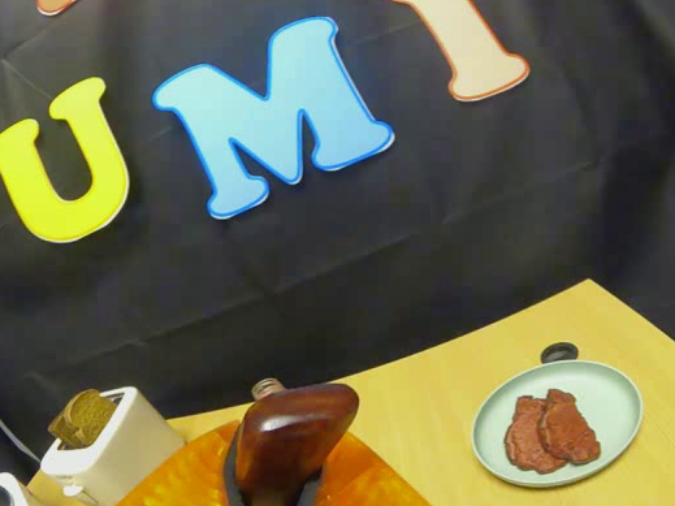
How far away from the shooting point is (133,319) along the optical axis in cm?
77.0

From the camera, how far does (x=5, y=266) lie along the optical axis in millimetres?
738

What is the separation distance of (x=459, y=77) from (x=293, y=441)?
0.721 meters

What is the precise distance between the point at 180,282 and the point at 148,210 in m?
0.168

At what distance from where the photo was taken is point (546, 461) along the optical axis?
347mm

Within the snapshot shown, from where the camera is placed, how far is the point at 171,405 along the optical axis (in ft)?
2.690

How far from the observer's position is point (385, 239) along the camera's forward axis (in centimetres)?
72.3

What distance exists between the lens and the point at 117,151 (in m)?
0.690

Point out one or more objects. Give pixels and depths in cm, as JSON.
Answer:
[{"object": "spoon", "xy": [294, 429], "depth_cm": 8.8}]

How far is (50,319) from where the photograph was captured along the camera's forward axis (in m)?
0.773

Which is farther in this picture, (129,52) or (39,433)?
(39,433)

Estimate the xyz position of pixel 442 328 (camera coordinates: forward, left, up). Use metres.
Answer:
(0.754, -0.198, -0.157)

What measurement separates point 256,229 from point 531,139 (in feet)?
1.717

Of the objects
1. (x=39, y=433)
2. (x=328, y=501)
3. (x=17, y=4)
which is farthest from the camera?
(x=39, y=433)

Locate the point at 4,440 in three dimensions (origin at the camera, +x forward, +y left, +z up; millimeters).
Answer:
(785, 894, -619)

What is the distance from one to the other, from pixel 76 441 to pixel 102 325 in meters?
0.390

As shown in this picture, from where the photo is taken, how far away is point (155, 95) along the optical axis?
671 mm

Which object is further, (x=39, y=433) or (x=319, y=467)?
(x=39, y=433)
